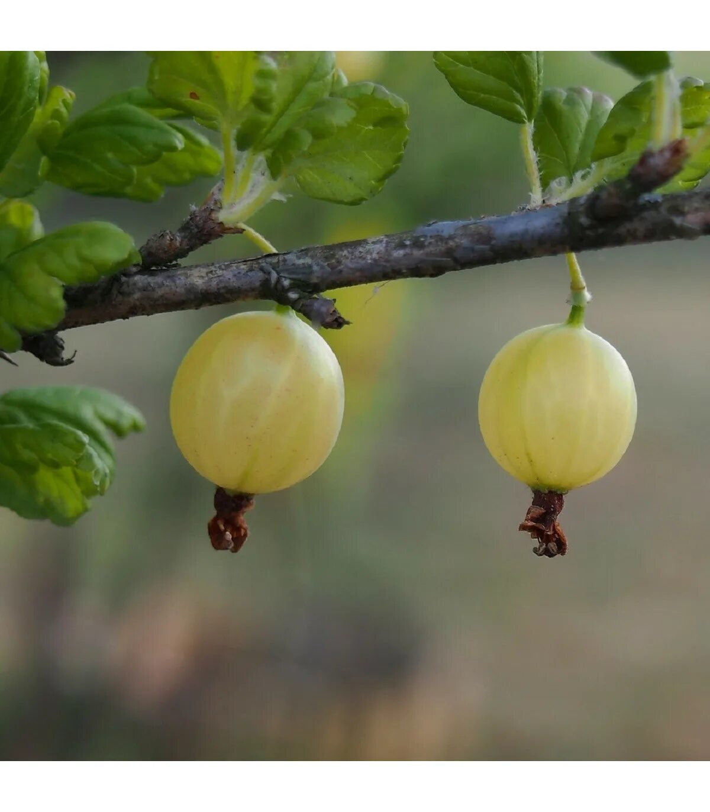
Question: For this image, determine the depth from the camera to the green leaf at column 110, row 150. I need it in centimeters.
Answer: Around 11.9 cm

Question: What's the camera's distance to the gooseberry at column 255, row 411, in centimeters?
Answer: Around 12.0 cm

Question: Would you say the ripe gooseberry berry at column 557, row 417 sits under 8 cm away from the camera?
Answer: No

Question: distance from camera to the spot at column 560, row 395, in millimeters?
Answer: Around 120 mm

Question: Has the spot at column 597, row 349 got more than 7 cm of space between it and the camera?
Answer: Yes

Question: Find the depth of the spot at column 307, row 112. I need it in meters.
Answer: Around 0.115 m

